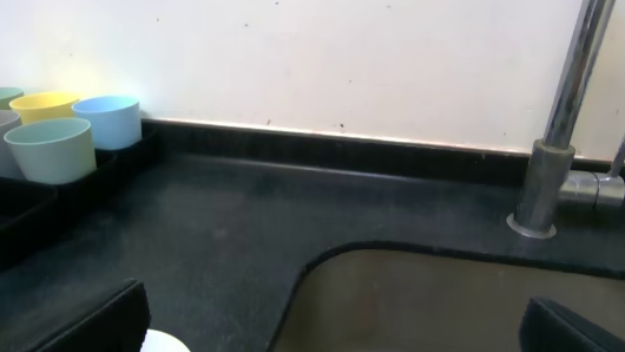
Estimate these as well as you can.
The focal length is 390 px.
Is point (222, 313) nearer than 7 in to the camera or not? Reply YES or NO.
NO
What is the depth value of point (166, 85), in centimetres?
approx. 55.1 cm
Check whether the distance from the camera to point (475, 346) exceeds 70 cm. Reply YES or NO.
NO
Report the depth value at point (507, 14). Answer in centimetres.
approx. 41.5 cm
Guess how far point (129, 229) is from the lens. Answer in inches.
approx. 16.6 in
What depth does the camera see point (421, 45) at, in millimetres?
approx. 450 mm
